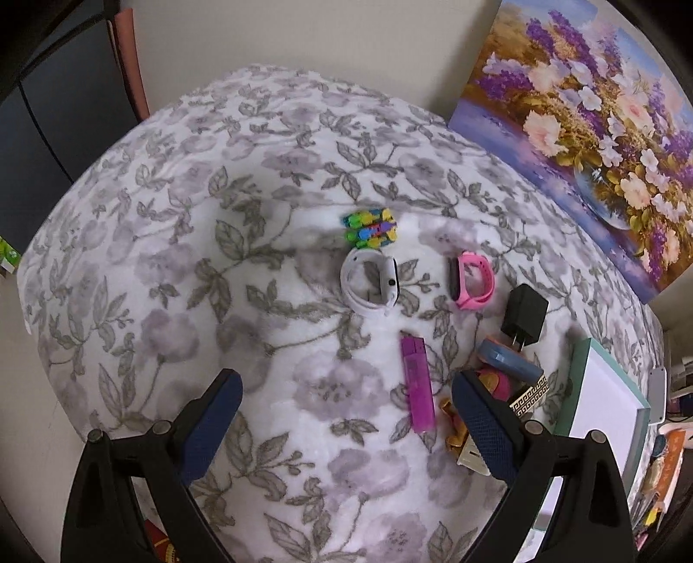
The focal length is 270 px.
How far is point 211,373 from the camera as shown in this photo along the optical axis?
0.19 meters

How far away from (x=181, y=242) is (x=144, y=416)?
176 millimetres

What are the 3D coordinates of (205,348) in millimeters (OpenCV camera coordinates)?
(-119, 43, 201)

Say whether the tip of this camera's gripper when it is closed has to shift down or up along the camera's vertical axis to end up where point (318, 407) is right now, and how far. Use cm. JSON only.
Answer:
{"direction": "down", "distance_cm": 5.2}

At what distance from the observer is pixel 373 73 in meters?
0.39

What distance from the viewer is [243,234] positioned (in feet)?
0.80

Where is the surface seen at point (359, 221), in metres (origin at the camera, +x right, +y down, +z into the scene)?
(0.013, -0.067, 0.231)

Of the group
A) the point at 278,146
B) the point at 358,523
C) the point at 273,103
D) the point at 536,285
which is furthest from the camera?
the point at 273,103

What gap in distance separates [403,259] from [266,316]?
14.1cm

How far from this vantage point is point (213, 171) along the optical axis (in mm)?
277

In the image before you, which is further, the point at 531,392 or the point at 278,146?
the point at 278,146

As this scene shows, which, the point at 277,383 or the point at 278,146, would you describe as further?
the point at 278,146

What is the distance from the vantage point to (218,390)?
89mm

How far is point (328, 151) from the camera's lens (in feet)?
1.01

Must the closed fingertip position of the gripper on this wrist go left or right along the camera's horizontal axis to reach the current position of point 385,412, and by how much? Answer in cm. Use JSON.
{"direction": "right", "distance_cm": 3.3}

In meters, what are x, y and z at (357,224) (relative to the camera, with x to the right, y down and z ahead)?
(0.011, -0.065, 0.232)

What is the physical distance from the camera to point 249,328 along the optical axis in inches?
8.39

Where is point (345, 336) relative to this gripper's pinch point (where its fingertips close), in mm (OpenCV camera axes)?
(1, -2, 91)

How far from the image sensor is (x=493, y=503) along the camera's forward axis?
0.561 ft

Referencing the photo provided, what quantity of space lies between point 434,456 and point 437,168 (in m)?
0.35

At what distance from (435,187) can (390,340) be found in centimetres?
20.8

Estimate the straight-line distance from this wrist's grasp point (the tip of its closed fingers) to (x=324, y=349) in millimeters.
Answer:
87

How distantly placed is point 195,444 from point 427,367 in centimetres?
18.8

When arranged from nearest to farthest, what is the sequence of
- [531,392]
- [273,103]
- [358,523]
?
[358,523]
[531,392]
[273,103]

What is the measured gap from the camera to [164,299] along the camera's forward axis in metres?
0.21

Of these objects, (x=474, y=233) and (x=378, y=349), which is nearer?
(x=378, y=349)

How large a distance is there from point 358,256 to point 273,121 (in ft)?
0.89
